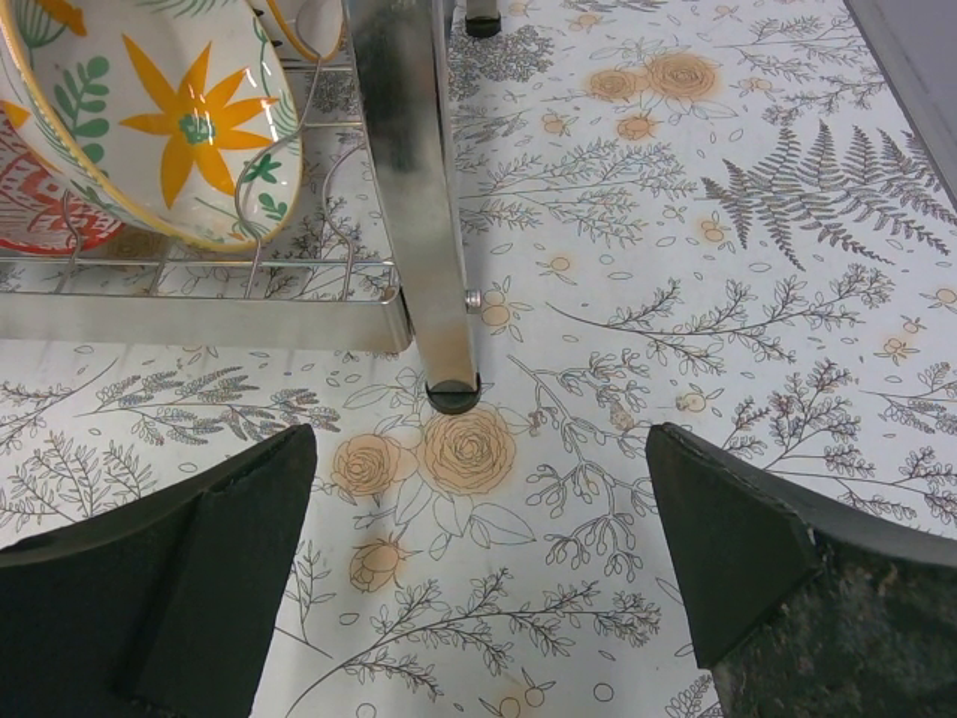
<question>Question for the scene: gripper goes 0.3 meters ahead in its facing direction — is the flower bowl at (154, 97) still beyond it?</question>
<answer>no</answer>
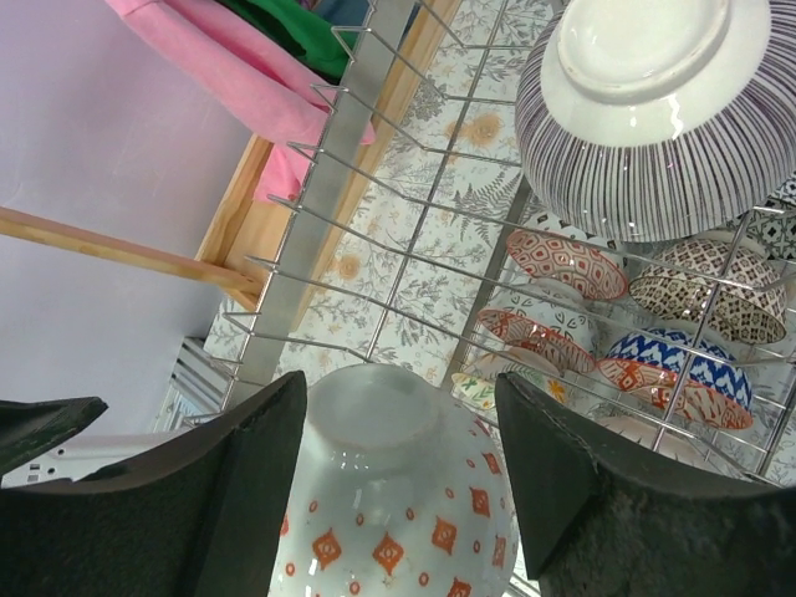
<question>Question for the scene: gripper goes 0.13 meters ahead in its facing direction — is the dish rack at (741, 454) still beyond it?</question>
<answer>no</answer>
